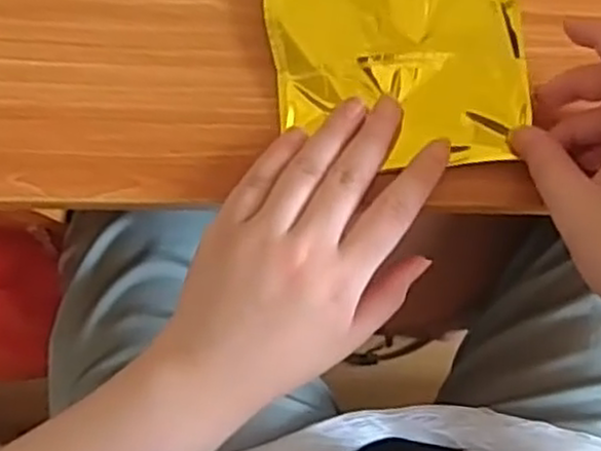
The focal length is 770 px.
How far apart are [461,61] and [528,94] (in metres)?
0.037

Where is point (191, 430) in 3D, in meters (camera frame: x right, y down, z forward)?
(-0.050, 0.097, 0.370)

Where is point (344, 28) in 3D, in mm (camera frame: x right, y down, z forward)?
(23, -96, 384)

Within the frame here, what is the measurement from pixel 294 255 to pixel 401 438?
0.839ft

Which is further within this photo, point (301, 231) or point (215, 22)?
point (215, 22)

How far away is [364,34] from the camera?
38.3cm

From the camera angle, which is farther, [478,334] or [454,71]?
[478,334]

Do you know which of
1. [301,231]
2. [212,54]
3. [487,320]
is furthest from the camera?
[487,320]

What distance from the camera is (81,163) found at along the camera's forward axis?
38.7 centimetres

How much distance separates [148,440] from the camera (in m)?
0.365

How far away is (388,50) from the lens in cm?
38.1

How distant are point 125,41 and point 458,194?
17.9 centimetres

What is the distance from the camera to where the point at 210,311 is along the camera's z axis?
36.0cm

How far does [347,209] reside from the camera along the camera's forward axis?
360 millimetres

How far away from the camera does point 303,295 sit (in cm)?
35.4

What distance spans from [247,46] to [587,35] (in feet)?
0.536

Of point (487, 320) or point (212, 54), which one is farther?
point (487, 320)

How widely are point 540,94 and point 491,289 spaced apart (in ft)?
1.031

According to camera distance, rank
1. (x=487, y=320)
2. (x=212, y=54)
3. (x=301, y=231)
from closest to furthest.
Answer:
(x=301, y=231) → (x=212, y=54) → (x=487, y=320)

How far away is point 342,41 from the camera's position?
38.3cm

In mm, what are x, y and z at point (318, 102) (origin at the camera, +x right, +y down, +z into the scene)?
(10, -60, 384)

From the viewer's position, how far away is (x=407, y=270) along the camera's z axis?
0.400 m

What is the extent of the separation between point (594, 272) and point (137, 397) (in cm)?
21.4
